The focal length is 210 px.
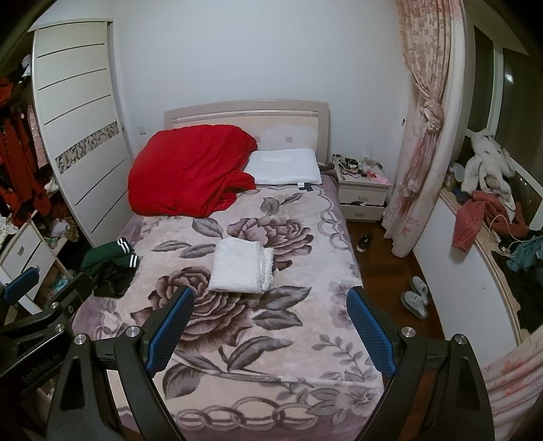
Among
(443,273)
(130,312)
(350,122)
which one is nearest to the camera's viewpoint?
(130,312)

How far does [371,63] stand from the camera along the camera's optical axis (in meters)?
1.26

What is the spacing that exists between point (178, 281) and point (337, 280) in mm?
849

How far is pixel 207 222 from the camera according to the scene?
138.8cm

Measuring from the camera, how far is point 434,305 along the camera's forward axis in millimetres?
1281

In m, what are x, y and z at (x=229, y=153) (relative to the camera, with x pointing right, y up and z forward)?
(-0.332, 0.626, 1.586)

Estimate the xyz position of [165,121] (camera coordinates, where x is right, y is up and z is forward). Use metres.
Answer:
(-1.037, 1.070, 1.658)

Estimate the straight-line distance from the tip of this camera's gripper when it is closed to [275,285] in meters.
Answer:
0.95

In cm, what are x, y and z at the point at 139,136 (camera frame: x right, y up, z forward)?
(-140.0, 100.6, 174.5)

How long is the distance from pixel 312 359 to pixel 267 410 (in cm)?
28.6

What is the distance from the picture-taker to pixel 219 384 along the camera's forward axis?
2.108 ft

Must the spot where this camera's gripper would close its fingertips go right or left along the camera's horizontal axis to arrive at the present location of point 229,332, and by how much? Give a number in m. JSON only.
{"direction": "left", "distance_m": 0.183}

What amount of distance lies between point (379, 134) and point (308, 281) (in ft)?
5.40

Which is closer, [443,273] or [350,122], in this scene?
[443,273]

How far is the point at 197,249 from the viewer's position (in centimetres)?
120.8

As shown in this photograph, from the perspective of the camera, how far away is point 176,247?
1217 millimetres

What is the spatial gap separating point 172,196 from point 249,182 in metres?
0.61

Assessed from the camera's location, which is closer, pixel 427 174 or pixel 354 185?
pixel 427 174

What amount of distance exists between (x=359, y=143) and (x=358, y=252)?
1.07 m

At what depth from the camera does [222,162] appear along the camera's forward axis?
1535 mm

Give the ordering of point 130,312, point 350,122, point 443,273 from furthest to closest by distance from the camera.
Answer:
1. point 350,122
2. point 443,273
3. point 130,312

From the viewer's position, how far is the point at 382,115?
158.3 centimetres

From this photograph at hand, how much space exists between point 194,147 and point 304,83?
1.08 metres

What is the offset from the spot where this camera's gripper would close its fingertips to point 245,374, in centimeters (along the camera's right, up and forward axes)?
(-10.2, -52.7, 55.2)

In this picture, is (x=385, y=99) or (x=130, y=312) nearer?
(x=130, y=312)

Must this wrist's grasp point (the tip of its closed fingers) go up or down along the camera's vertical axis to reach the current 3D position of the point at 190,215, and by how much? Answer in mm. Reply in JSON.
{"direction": "up", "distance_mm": 150}

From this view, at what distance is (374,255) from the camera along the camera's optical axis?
174.4cm
